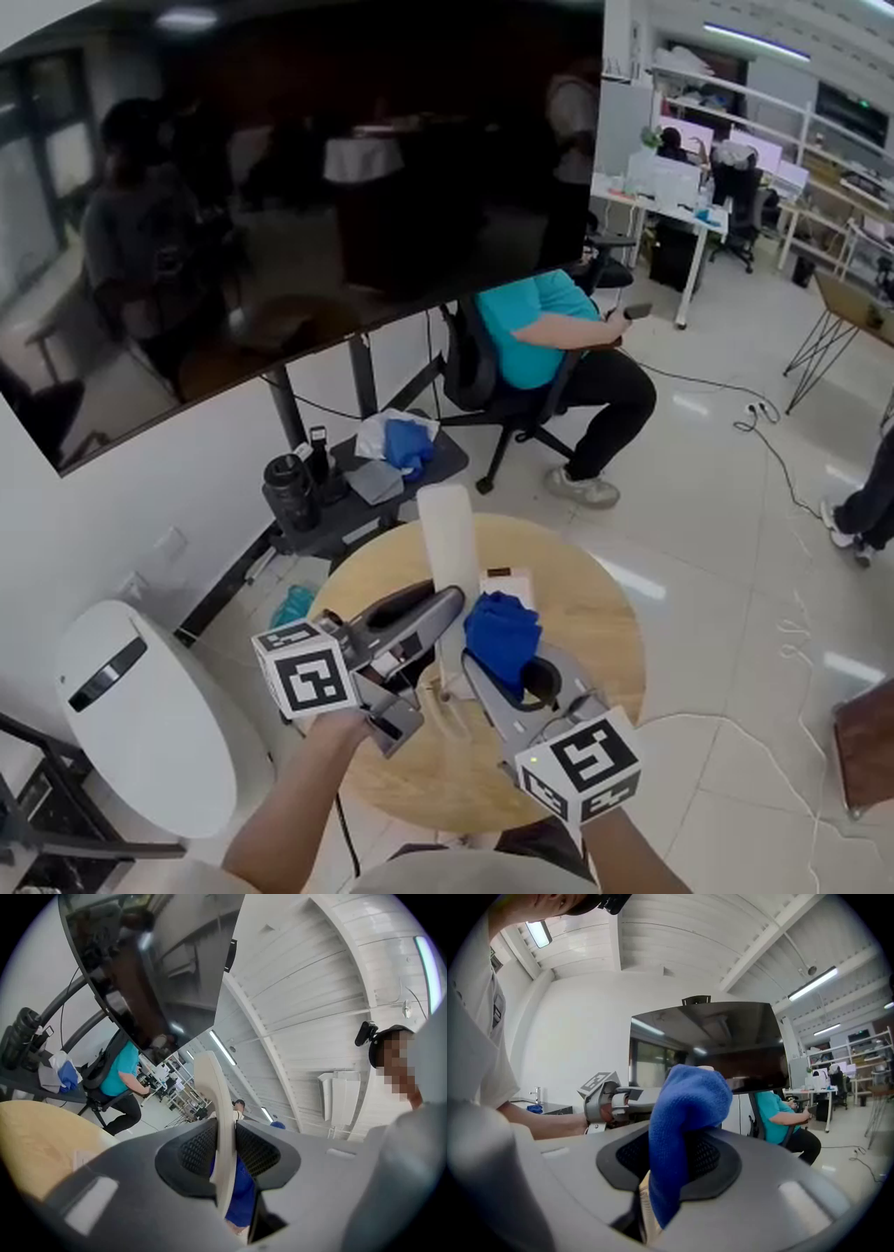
the cream-white plastic telephone handset at (220, 1118) → point (213, 994) length = 88.3 cm.
the cream-white plastic telephone handset at (220, 1118) distance to camera = 10.3 cm.
estimated depth of point (287, 1077) = 244.2 cm.
closer to camera (point (233, 1022) vs point (314, 1048)) = Point (314, 1048).
point (213, 994) depth beyond point (216, 1084) = 60.6 cm.
